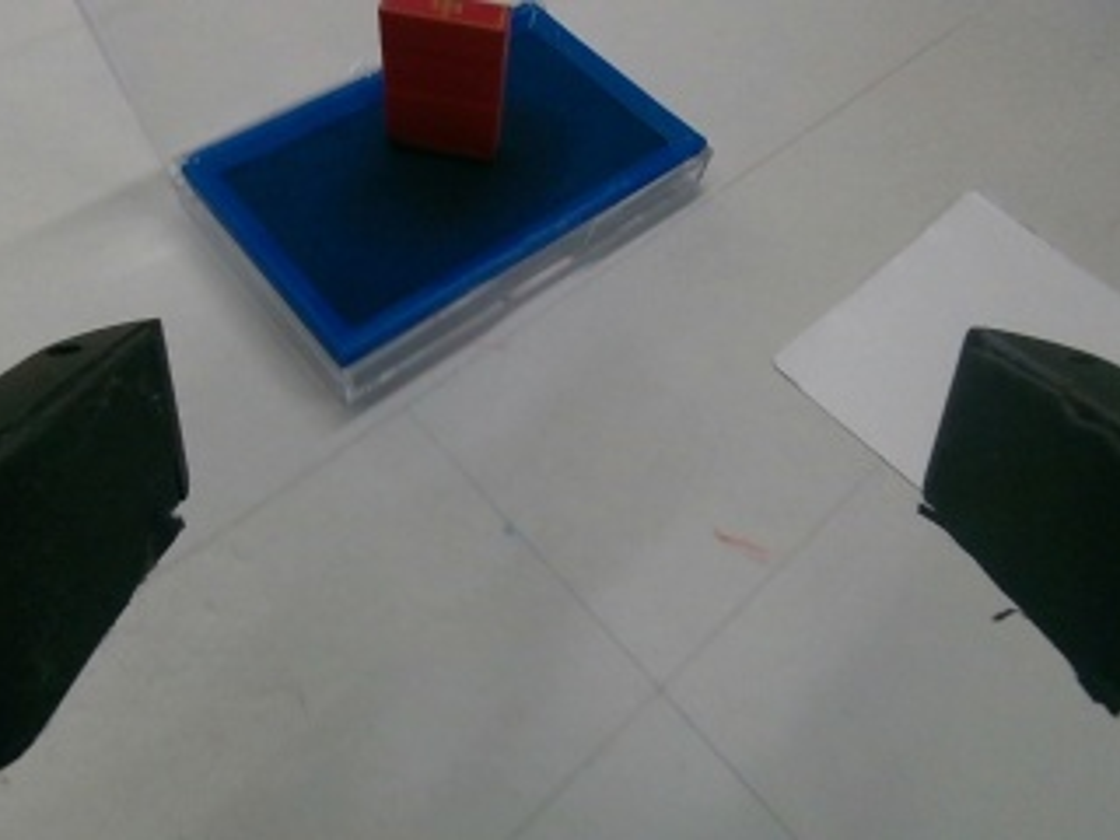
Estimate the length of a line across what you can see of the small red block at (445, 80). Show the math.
Real span: about 3.2 cm
Edge pixels: (386, 80), (505, 80)
Apparent span = 505 - 386 = 119 px
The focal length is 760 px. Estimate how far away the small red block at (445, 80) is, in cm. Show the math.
Depth = focal length * real span / apparent span = 760 * 3.2 / 119 = 20.4 cm
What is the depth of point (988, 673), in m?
0.174
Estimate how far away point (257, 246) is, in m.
0.201
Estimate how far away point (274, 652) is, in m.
0.166
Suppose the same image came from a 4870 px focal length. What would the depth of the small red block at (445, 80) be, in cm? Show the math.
Depth = focal length * real span / apparent span = 4870 * 3.2 / 119 = 131.0 cm
